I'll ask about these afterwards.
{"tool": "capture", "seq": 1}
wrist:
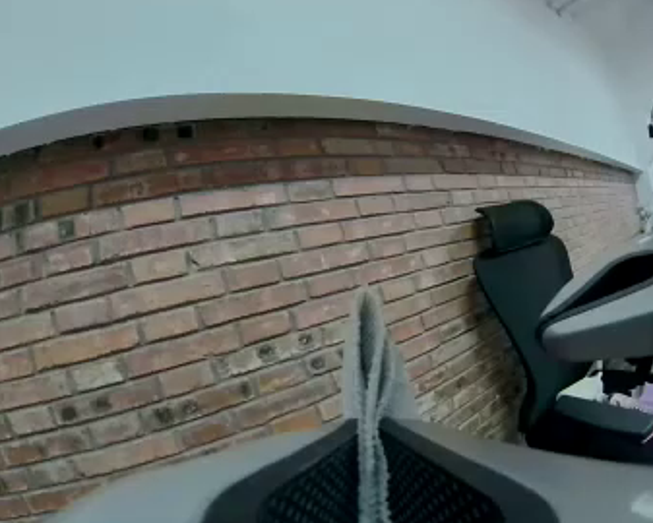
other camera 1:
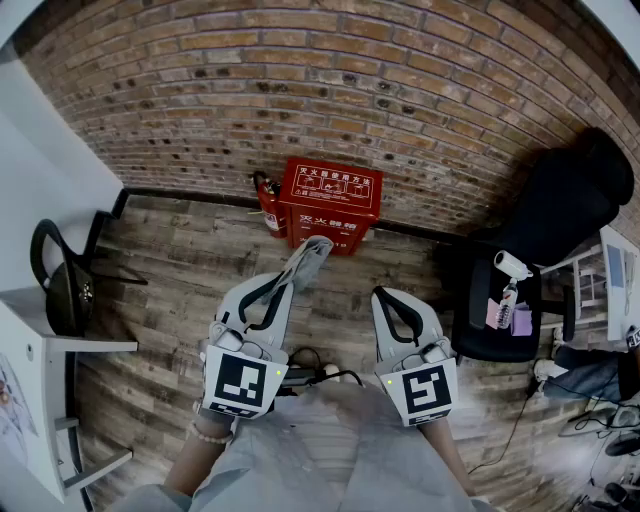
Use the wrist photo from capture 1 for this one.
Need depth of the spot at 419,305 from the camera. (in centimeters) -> 80.2 cm
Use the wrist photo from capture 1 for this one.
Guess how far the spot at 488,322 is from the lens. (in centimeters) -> 91.4 cm
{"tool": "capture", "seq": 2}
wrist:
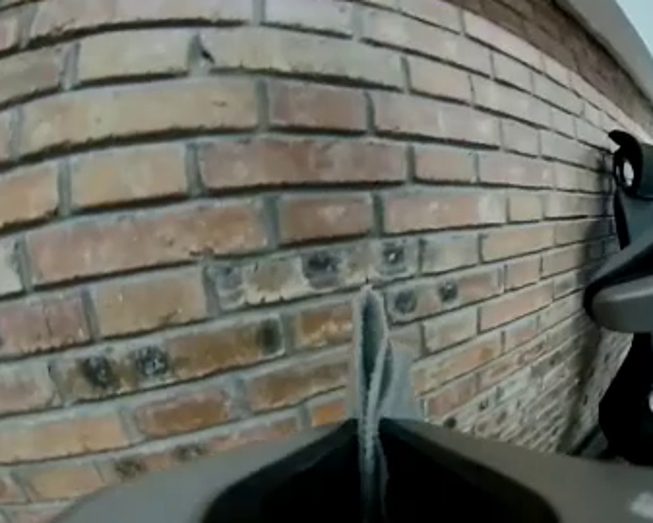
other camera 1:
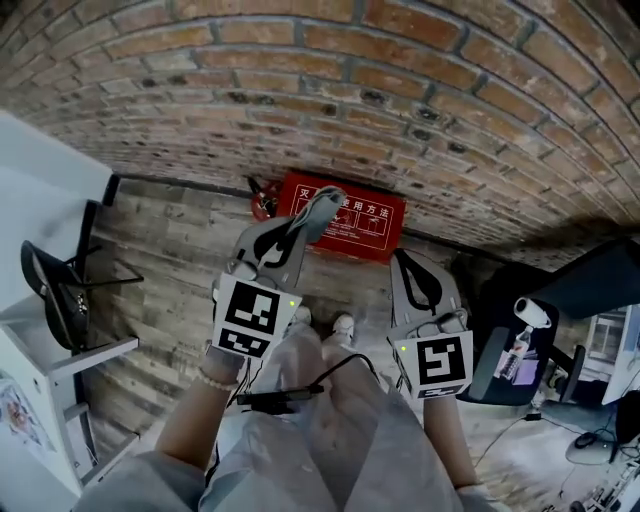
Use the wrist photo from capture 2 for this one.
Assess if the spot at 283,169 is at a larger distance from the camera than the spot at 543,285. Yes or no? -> No
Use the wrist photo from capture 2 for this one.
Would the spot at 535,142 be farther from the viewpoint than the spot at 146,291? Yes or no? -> Yes
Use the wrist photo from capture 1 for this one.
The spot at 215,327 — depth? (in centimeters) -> 59.5 cm
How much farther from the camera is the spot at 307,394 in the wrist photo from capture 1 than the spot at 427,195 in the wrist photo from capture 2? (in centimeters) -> 28.7 cm
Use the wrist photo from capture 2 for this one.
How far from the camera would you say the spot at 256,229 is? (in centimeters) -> 28.9 cm
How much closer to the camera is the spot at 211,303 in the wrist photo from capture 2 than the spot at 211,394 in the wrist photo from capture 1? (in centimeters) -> 28.9 cm
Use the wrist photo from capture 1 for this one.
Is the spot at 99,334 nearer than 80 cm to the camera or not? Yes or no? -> Yes
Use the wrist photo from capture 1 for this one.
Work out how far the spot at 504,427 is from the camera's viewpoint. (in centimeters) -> 89.9 cm
